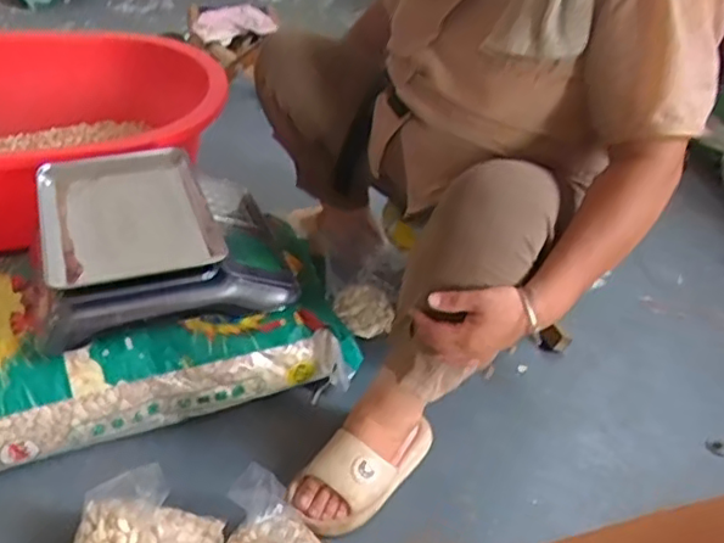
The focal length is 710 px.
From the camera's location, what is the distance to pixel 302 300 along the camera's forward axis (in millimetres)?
1051

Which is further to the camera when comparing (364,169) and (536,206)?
(364,169)

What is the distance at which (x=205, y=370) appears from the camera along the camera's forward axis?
994 mm

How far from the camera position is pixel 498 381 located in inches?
45.67

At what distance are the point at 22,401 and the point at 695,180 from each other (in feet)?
4.76

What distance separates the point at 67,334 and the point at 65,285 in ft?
0.27

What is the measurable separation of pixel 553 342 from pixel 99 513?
0.76m

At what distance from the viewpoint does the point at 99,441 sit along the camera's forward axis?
3.160 feet

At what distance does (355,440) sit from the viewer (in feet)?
3.15

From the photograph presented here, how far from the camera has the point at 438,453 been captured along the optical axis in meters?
1.01

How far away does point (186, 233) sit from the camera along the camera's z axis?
98.0 centimetres

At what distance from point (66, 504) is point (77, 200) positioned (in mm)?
437

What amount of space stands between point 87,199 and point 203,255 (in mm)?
251

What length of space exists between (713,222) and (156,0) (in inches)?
72.08

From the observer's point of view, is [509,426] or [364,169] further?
[364,169]

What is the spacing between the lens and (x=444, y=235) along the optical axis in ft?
2.49

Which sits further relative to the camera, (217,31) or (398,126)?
(217,31)

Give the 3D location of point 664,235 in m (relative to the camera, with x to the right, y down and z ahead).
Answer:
(0.597, -0.071, 1.447)

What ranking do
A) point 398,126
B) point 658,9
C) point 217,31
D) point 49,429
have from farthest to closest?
point 217,31 > point 398,126 > point 49,429 > point 658,9

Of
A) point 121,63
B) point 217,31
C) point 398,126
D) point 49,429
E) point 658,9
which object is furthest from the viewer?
point 217,31

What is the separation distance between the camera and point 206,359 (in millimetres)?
994

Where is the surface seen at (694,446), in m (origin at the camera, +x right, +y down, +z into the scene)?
(0.497, 0.262, 1.101)

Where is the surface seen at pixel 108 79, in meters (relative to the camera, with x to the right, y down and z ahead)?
(-0.579, -0.439, 1.605)
